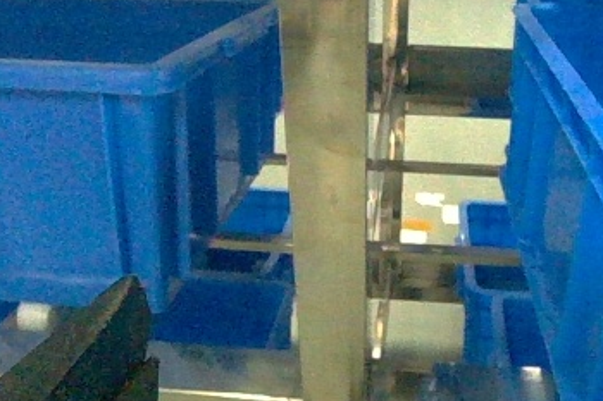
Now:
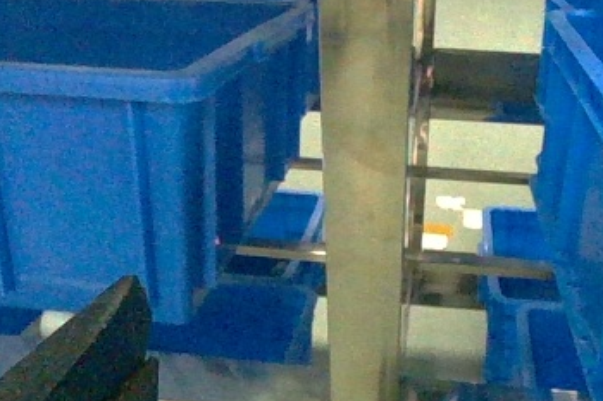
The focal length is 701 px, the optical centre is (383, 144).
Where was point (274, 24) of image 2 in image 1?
[246, 21]
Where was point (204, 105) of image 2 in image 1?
[174, 98]
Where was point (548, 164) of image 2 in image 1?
[515, 154]
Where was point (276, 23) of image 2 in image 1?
[248, 19]
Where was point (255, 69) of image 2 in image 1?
[227, 64]
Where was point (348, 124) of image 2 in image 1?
[311, 111]
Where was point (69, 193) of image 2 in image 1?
[44, 186]
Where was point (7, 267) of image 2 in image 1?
out of view
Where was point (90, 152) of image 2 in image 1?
[64, 145]
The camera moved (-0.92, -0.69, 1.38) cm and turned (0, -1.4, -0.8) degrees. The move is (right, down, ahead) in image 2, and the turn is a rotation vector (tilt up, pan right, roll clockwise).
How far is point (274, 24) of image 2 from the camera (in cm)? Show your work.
In image 1: (246, 21)
Lens distortion: small
Corrected for the turn = (246, 21) rotated by (0, 1.4, 0.8) degrees = (265, 20)
Disparity in x = 265 - 274 = -9 px, too small to triangulate
Depth ~ 59.0 cm
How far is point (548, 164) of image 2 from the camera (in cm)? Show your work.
In image 1: (515, 154)
Lens distortion: small
Corrected for the turn = (515, 154) rotated by (0, 1.4, 0.8) degrees = (533, 156)
Disparity in x = 533 - 548 = -15 px
Pixels from centre = 533 - 383 = 150 px
Depth = (focal length * move right - pixels from centre * move ahead) / disparity = (701 * (-0.92) - 150 * 1.38) / (-15) = (-644.92 - 207) / (-15) = -851.92 / (-15) = 56.8 cm
